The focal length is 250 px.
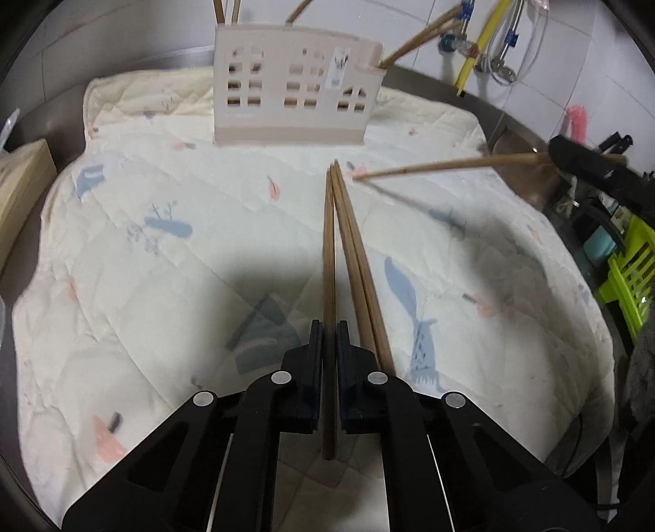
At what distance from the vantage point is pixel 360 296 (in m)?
0.153

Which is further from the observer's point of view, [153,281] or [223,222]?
[223,222]

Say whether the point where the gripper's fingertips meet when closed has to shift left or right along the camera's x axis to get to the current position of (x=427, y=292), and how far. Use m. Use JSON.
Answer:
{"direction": "right", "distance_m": 0.070}

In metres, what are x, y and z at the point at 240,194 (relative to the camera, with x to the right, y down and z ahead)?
(-0.075, -0.059, 0.199)

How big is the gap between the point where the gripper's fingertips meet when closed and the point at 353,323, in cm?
2.0

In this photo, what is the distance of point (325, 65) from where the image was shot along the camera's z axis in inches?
7.86

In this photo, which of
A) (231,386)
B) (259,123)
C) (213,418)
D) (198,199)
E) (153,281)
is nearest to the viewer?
(213,418)

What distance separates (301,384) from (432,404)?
0.149 ft

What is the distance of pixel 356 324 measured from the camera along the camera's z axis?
14.6cm

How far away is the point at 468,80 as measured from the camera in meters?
0.376

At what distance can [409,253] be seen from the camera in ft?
0.631

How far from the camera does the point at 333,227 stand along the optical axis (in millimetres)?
192

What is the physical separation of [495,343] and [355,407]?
5.59 inches

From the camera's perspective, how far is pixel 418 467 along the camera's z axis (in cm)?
4.3

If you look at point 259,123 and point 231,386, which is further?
point 259,123

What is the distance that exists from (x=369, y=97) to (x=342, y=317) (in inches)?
10.03

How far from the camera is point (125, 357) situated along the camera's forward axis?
99mm

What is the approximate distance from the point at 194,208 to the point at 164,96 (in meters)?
0.212

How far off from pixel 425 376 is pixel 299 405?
0.303 ft

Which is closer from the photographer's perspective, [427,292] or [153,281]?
[153,281]

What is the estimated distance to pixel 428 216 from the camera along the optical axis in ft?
0.753

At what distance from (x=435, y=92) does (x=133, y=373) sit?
22.51 inches

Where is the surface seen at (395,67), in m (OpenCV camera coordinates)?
(0.111, -0.333, 0.319)

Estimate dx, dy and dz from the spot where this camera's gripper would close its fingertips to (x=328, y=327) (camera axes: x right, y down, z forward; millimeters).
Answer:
(0, 0, 5)

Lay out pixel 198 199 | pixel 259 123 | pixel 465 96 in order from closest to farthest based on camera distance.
pixel 198 199 < pixel 259 123 < pixel 465 96

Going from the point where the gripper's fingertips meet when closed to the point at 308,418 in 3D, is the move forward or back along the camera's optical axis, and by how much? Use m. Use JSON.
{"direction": "back", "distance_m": 0.066}

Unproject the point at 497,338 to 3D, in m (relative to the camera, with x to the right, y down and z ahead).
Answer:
(0.128, 0.056, 0.156)
